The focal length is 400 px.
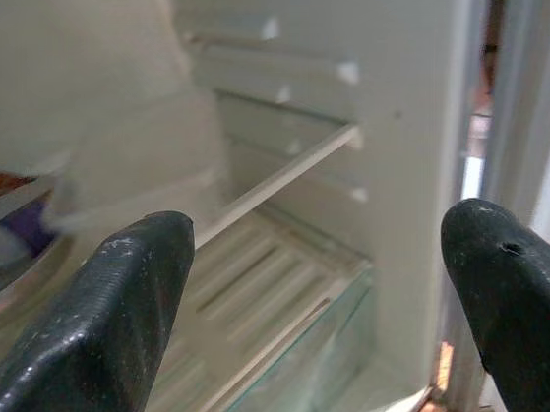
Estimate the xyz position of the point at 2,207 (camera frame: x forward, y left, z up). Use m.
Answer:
(0.307, 0.202, -0.002)

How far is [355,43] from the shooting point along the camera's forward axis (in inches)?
12.10

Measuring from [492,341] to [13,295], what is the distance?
0.894 feet

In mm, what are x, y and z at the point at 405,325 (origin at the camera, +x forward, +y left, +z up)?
(492, -163, -150)

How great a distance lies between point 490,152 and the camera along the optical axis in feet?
0.943

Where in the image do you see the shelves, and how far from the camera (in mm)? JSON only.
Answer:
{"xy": [271, 185], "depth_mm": 311}

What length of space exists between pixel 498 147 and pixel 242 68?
25.9 cm

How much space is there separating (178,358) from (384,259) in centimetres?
23.9

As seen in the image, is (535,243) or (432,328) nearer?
(535,243)

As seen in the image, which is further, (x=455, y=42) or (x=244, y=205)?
(x=244, y=205)

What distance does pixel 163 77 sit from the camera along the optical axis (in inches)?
18.75

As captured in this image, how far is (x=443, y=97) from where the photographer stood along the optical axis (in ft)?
0.930

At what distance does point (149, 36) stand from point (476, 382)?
1.833ft

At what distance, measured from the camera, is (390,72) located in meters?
0.301

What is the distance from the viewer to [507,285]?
71 mm

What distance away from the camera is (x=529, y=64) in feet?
0.773

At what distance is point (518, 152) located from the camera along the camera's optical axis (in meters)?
0.271
